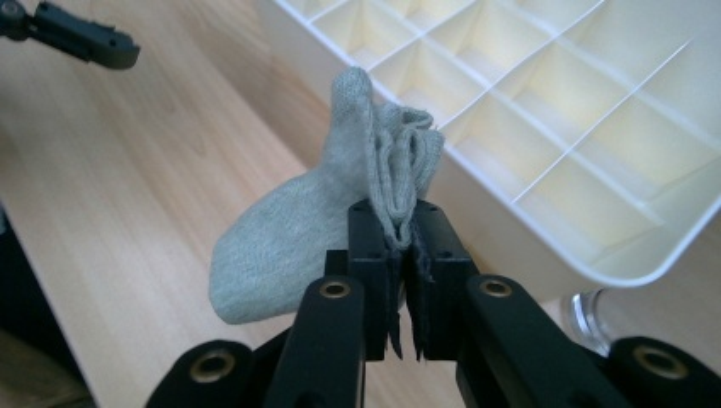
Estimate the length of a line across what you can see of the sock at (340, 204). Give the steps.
Actual span ≈ 7.4 cm
Edges: (257, 320), (411, 108)
Apparent span = √((411 − 257)² + (320 − 108)²) = 262 px
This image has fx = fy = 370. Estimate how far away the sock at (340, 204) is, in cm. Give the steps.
Depth = focal length × actual span / apparent span = 370 × 7.4 / 262 = 10.5 cm
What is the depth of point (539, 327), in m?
0.06
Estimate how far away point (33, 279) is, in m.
0.27
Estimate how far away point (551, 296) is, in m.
0.18
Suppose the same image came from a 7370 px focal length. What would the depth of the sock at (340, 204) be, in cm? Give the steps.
Depth = focal length × actual span / apparent span = 7370 × 7.4 / 262 = 208.2 cm
